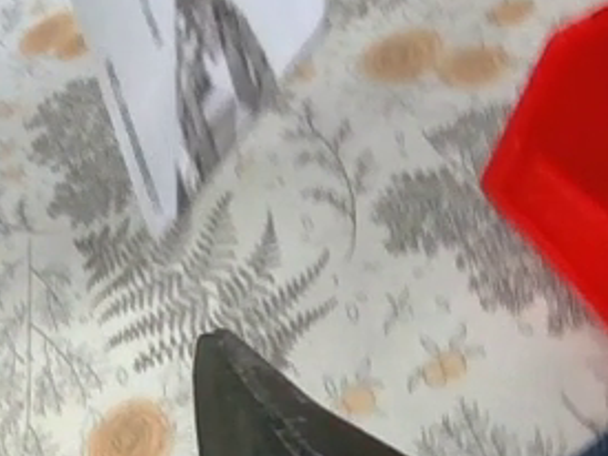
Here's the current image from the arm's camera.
Is it the case that point (465, 273) lies farther from the camera than point (525, 56)? Write 1 for yes and 0 for no.
0
Who's closer to the camera, point (284, 454) or point (575, 410)?
point (284, 454)
Distance of point (109, 209) from the lens? Round it.
approx. 51 cm
So how far away from us is point (34, 319) in this picture? Round it.
approx. 47 cm
the depth at point (321, 226)? Round it.
approx. 44 cm
Measure the straight-line distance from point (34, 319) to point (284, 454). Round it.
approx. 40 cm
